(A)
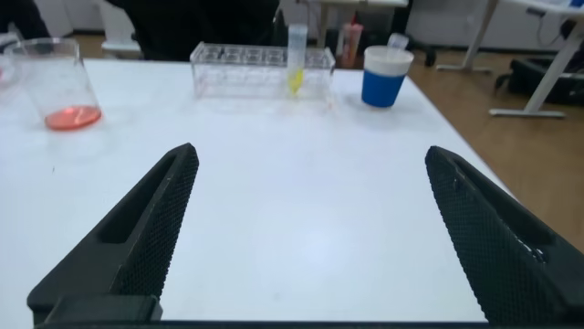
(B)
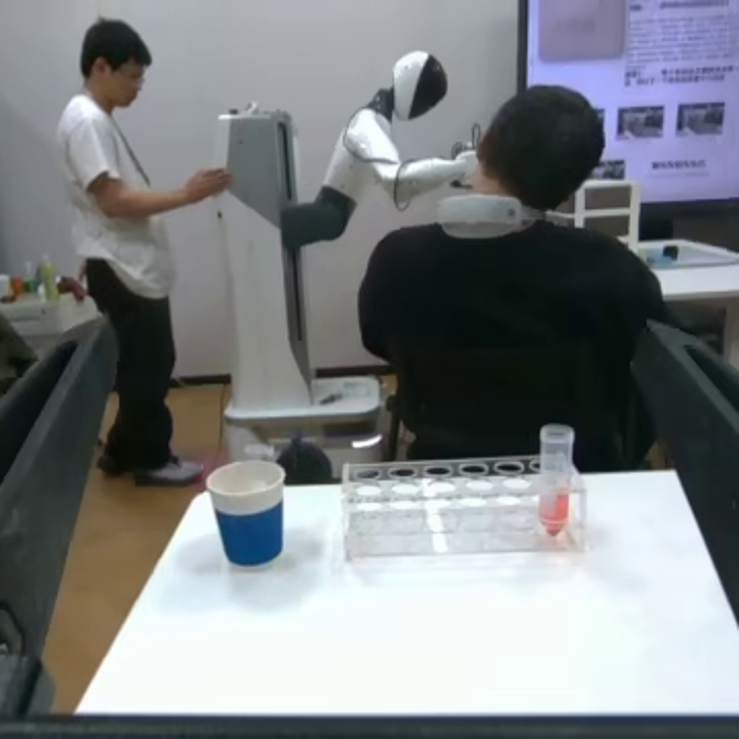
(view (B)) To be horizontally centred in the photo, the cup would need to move right.
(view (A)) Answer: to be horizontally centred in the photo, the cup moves left.
